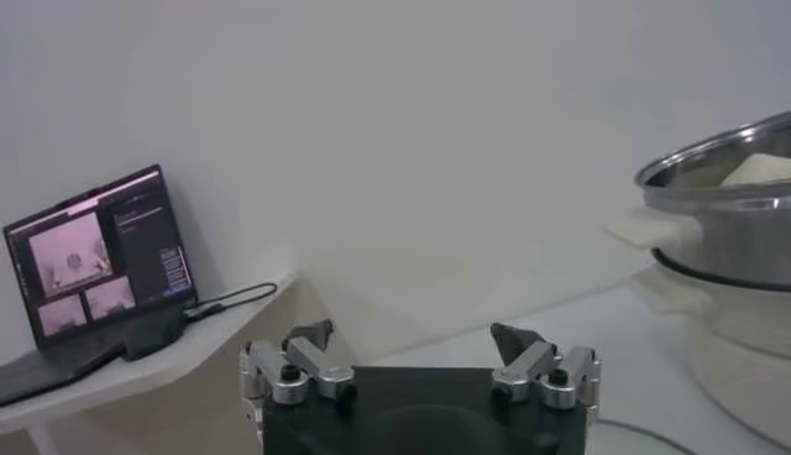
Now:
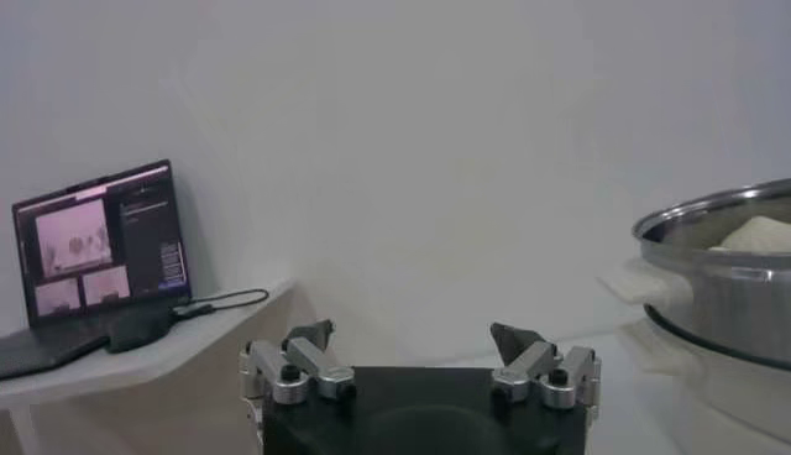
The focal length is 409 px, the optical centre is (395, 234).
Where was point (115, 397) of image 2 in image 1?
[133, 407]
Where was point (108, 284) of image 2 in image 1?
[112, 297]
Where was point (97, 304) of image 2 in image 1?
[103, 317]
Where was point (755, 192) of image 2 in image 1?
[752, 130]
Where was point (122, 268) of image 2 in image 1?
[124, 279]
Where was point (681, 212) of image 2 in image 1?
[680, 157]
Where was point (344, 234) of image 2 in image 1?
[343, 220]
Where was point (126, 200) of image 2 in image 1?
[120, 211]
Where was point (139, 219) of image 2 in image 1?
[135, 227]
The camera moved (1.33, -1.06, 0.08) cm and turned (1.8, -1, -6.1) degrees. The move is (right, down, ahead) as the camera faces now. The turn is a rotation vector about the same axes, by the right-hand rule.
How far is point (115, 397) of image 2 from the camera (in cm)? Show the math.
Match in image 1: (133, 407)
Lens distortion: small
With the camera's turn undone = (133, 407) rotated by (-1.8, 1, 6.1) degrees = (122, 392)
Shift in x = 122 - 115 = 7 px, too small to triangulate
Depth by eye ≈ 85.7 cm
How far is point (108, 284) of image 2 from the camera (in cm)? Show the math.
Match in image 1: (112, 297)
Lens distortion: small
With the camera's turn undone = (112, 297) rotated by (-1.8, 1, 6.1) degrees = (116, 279)
Shift in x = 116 - 108 = 8 px, too small to triangulate
Depth by eye ≈ 77.9 cm
